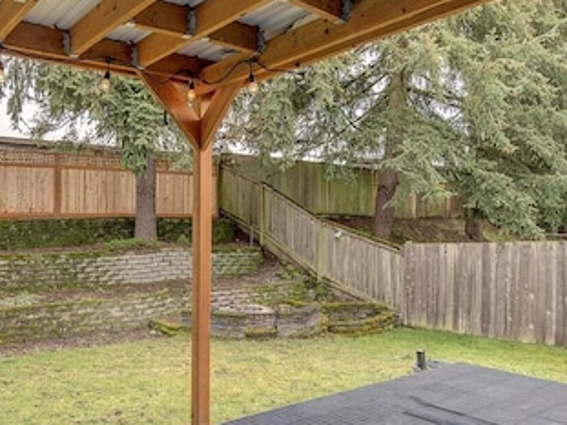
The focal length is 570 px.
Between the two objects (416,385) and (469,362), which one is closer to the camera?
(416,385)

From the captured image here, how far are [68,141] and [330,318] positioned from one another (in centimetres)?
551

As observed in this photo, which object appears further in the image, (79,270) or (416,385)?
(79,270)

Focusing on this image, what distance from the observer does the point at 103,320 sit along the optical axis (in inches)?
311

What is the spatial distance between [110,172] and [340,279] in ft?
16.0

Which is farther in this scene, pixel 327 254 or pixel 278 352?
pixel 327 254

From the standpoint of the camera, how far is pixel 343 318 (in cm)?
896

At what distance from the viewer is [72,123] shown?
9.78 meters

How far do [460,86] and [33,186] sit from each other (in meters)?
7.51

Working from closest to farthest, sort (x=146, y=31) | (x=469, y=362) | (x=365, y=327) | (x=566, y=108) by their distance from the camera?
(x=146, y=31), (x=469, y=362), (x=365, y=327), (x=566, y=108)

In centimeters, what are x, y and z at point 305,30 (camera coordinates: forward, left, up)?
(353, -11, 104)

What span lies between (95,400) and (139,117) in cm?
538

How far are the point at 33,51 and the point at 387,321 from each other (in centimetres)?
692

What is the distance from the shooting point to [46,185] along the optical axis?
10.3 metres

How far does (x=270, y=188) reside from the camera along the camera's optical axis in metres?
12.1

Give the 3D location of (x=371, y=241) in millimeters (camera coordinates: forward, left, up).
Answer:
(9864, -1418, -521)

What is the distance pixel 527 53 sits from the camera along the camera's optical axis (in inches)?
380

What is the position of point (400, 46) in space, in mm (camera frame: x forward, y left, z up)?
(9179, -1669, 2413)

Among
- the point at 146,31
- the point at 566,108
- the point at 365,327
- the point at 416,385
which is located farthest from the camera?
the point at 566,108

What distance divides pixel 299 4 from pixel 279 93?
641 cm

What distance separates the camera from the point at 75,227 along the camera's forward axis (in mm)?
10801

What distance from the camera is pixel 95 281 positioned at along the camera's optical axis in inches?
366

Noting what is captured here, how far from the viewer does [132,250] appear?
10.1 meters
